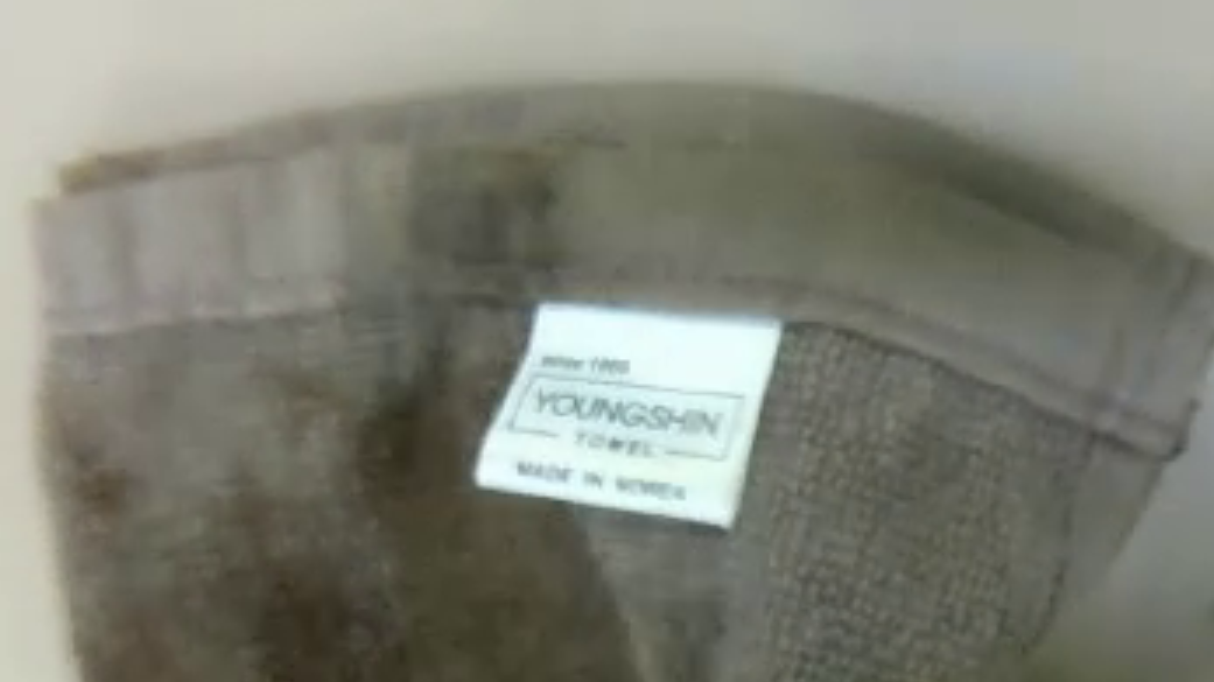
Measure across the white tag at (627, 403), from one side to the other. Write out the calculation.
Actual size ≈ 2.3 cm
Edges: (609, 510), (644, 314)
Apparent size = √((644 − 609)² + (510 − 314)²) = 199 px
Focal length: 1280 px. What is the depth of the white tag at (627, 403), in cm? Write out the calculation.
Depth = focal length × actual size ÷ apparent size = 1280 × 2.3 ÷ 199 = 14.8 cm
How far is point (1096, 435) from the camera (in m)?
0.139
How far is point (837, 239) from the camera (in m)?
0.139
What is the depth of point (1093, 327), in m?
0.138
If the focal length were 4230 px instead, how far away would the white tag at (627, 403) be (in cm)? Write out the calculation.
Depth = focal length × actual size ÷ apparent size = 4230 × 2.3 ÷ 199 = 48.9 cm
